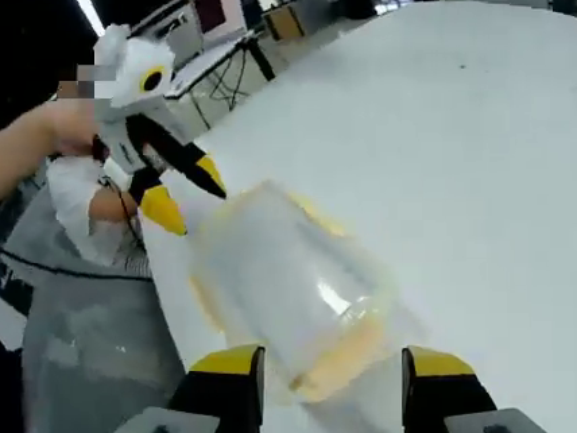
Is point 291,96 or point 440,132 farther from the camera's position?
point 291,96

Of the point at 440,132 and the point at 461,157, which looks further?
the point at 440,132

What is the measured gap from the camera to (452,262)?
0.206 metres

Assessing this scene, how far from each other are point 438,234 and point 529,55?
45.3 cm

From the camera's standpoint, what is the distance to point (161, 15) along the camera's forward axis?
4294 millimetres

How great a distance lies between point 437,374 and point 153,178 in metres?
0.247

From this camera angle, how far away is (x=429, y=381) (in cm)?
7.6

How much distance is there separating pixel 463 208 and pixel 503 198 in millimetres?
44

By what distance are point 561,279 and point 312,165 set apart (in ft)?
1.059

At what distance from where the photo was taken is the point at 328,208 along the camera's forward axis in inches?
12.46

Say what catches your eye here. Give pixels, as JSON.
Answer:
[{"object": "chair", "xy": [86, 382]}, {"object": "container", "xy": [289, 274]}]

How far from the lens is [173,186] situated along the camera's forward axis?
0.586 metres

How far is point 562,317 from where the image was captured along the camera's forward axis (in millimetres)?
125

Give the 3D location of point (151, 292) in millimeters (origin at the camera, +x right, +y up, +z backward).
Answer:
(-229, -121, -422)

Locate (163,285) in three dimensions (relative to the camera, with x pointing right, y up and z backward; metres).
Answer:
(-0.185, -0.098, -0.382)

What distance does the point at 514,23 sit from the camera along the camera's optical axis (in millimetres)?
432

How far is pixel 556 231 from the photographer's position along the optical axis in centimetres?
16.4

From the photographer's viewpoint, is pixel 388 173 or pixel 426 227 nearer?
pixel 426 227
